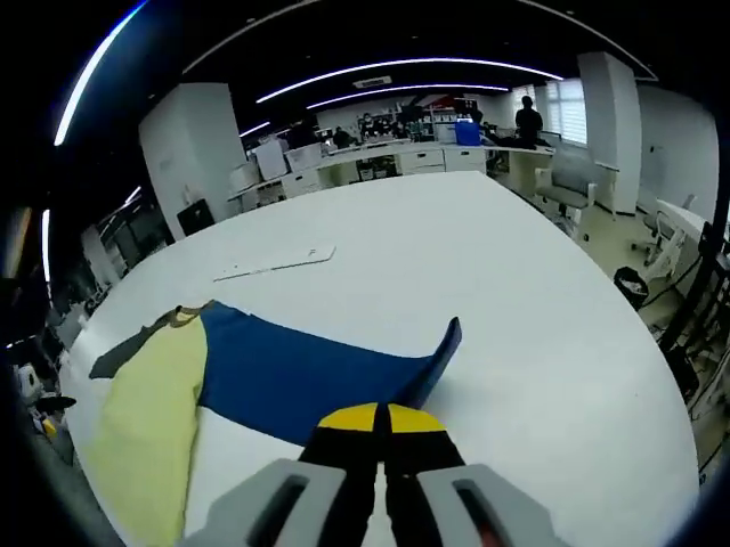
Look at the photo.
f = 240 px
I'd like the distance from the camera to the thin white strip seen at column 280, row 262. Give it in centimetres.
Roughly 45.0 cm

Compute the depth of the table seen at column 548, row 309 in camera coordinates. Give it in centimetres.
Roughly 23.3 cm

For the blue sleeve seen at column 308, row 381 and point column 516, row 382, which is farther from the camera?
The blue sleeve seen at column 308, row 381

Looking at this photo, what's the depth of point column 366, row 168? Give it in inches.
Roughly 171.4 in

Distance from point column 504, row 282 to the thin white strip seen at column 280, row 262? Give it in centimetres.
Roughly 39.8 cm

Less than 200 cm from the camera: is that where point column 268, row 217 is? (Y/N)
Y

